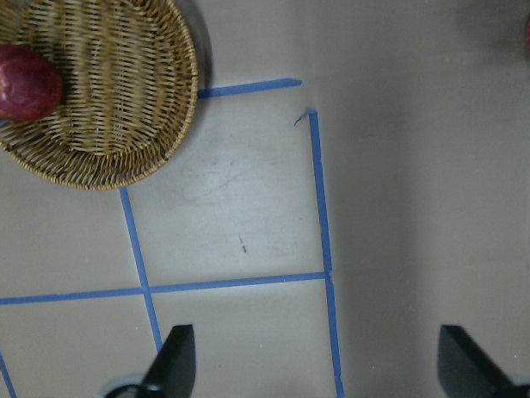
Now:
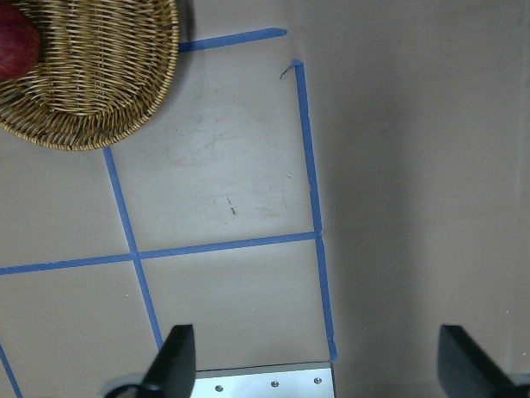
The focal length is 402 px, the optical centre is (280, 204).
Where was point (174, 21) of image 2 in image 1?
[193, 72]
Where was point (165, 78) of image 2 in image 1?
[183, 125]
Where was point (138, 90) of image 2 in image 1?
[155, 133]
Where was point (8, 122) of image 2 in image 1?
[28, 161]
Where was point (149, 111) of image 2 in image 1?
[166, 155]
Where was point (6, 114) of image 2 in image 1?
[26, 153]
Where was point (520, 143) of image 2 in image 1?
[528, 192]
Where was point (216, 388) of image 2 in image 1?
out of view
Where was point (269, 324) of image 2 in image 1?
[276, 361]
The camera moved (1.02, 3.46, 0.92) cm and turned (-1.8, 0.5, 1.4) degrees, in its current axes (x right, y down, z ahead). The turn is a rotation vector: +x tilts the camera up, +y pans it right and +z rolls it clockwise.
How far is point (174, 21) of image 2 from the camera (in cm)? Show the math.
Same point in image 1: (193, 72)
Lens distortion: small
With the camera's turn undone = (193, 72) rotated by (1.8, -0.5, -1.4) degrees = (185, 60)
Parallax in y = 60 - 21 = 39 px
Pixels from centre = 60 - 204 = -144 px
Depth = (focal length * move down - pixels from centre * move ahead) / parallax = (402 * 3.46 - (-144) * 0.92) / 39 = (1390.92 - (-132.48)) / 39 = 1523.4 / 39 = 39.1 cm
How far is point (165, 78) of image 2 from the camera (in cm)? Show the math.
Same point in image 1: (183, 125)
Lens distortion: small
With the camera's turn undone = (183, 125) rotated by (1.8, -0.5, -1.4) degrees = (177, 114)
Parallax in y = 114 - 78 = 36 px
Pixels from centre = 114 - 204 = -90 px
Depth = (focal length * move down - pixels from centre * move ahead) / parallax = (402 * 3.46 - (-90) * 0.92) / 36 = (1390.92 - (-82.8)) / 36 = 1473.72 / 36 = 40.9 cm
